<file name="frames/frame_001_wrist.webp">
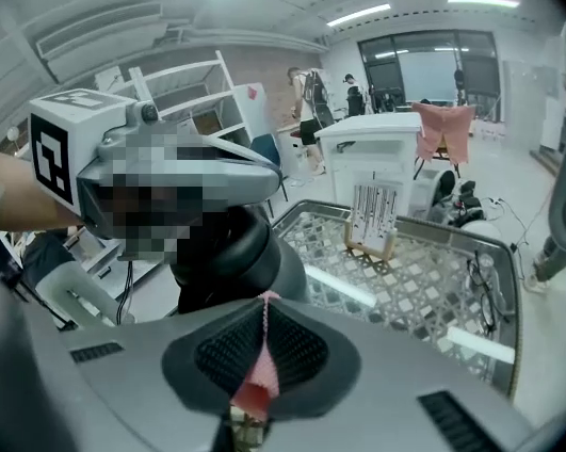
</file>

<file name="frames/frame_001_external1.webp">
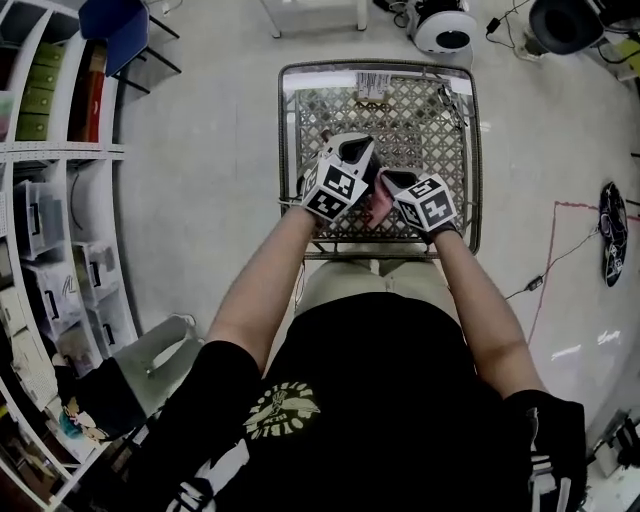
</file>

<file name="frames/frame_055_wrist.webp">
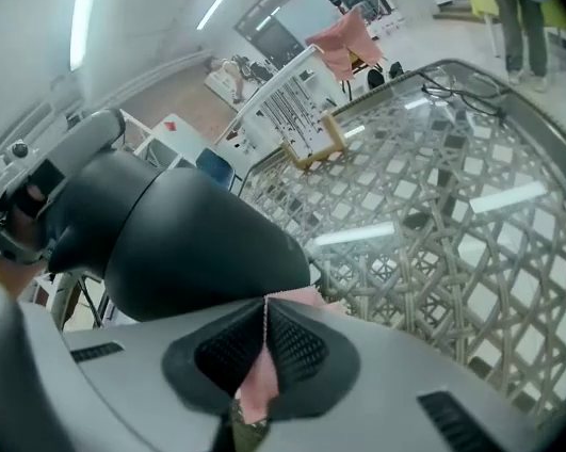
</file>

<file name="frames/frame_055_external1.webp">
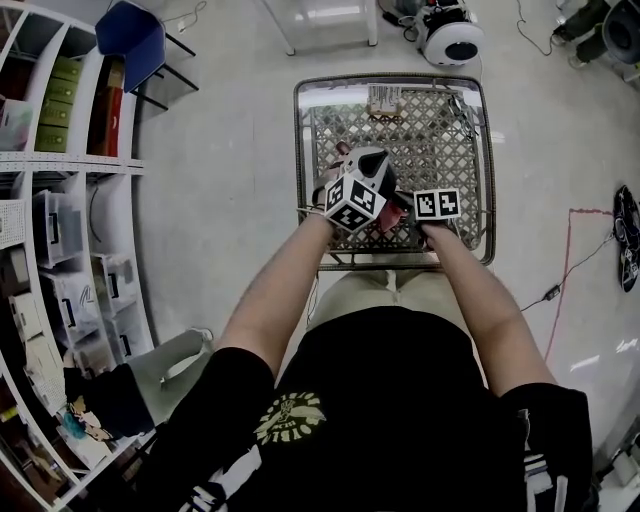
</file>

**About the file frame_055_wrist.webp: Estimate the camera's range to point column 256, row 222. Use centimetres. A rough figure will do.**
About 13 centimetres from the camera.

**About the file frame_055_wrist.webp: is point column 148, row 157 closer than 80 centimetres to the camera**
no

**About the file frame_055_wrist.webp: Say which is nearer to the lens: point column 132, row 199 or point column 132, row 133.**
Looks like point column 132, row 199.

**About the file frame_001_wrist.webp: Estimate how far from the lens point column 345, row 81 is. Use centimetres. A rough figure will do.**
It's roughly 321 centimetres from the lens.

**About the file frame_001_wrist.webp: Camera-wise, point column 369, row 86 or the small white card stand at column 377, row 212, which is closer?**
The small white card stand at column 377, row 212 is nearer.

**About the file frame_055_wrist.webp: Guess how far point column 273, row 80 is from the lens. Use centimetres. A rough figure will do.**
64 centimetres, roughly.

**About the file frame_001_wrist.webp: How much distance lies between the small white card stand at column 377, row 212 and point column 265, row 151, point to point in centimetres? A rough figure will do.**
About 163 centimetres, straight-line.

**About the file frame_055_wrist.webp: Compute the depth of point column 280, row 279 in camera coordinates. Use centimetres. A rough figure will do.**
Depth: 13 centimetres.

